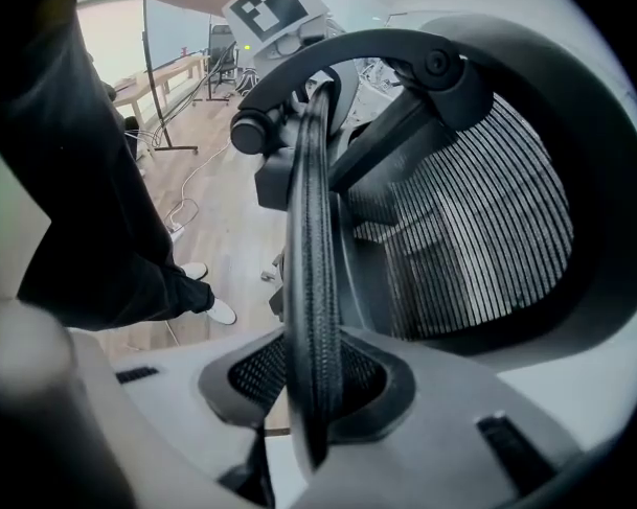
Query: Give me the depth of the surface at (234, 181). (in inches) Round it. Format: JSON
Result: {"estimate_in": 46}
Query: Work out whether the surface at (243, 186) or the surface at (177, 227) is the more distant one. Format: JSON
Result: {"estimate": "surface at (243, 186)"}
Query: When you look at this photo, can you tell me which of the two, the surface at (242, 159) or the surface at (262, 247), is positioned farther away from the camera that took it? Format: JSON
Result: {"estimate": "surface at (242, 159)"}
